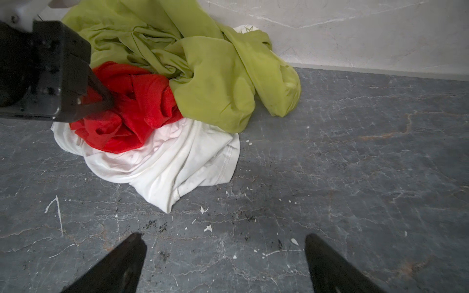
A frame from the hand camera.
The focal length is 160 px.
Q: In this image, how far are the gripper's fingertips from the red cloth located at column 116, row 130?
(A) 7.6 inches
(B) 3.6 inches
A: (A)
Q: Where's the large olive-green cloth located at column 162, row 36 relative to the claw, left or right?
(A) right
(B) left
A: (B)
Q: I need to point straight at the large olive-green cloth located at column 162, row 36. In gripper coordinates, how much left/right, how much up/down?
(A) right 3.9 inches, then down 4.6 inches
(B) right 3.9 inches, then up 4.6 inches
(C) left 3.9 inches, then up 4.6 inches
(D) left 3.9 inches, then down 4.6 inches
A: (C)
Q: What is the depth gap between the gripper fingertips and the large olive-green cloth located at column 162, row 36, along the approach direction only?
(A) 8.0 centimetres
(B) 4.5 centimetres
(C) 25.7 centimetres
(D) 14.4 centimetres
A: (C)
